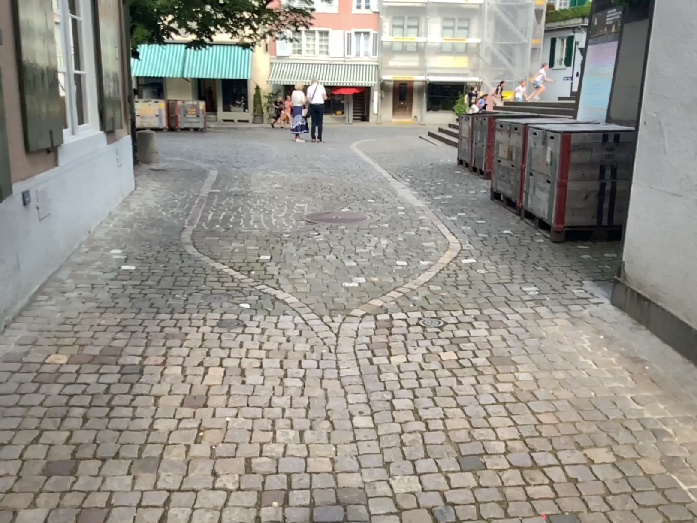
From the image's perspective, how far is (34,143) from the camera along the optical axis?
171 inches

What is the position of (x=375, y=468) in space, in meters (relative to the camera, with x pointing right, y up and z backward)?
(0.10, -0.78, -2.56)

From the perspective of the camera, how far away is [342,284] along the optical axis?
4655 mm

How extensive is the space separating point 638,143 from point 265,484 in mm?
2866

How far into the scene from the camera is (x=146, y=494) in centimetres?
234

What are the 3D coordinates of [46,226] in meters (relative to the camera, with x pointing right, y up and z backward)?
(-1.92, 0.22, -4.35)

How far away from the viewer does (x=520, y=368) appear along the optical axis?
11.1 feet

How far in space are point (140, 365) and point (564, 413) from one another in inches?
78.7

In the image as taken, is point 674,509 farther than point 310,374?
No

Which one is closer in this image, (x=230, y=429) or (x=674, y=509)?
(x=674, y=509)

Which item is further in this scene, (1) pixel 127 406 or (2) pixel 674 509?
(1) pixel 127 406

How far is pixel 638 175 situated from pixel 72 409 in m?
3.19

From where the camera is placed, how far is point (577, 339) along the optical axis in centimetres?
370

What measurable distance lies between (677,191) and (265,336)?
2330 millimetres

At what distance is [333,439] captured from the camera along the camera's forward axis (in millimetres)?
2756

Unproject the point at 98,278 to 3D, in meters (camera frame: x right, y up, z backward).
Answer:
(-1.66, -0.11, -4.54)

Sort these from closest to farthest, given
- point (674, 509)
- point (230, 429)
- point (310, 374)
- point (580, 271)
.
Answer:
1. point (674, 509)
2. point (230, 429)
3. point (310, 374)
4. point (580, 271)

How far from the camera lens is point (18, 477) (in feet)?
7.85

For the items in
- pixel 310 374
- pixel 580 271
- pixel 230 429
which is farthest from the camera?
pixel 580 271

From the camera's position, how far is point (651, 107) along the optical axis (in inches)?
148

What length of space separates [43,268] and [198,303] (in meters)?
1.01

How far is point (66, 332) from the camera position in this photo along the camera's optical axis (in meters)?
3.67

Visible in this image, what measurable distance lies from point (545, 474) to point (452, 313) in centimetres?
169
